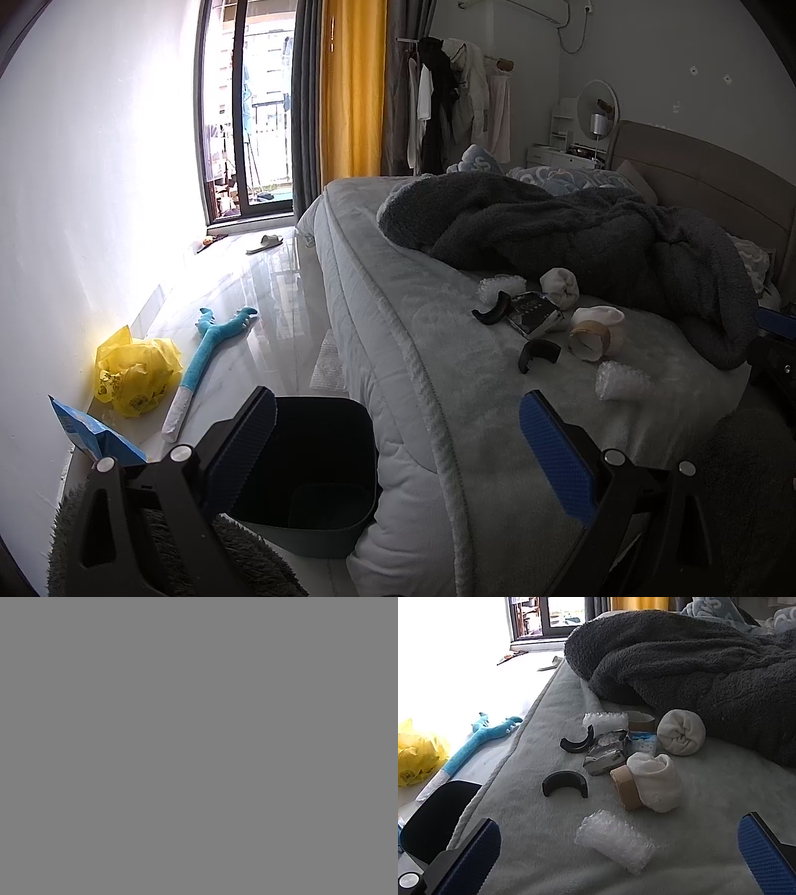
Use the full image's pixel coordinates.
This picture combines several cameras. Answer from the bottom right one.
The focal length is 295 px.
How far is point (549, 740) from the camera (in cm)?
42.8
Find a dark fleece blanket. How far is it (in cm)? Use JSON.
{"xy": [763, 697], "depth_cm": 36.5}
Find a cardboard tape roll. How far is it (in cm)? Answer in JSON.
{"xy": [627, 788], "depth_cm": 28.1}
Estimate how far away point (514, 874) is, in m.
0.237
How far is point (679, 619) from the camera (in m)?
0.516
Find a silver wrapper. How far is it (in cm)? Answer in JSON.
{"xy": [607, 752], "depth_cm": 34.9}
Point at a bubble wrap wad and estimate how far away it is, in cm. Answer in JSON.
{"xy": [615, 840], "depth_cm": 23.9}
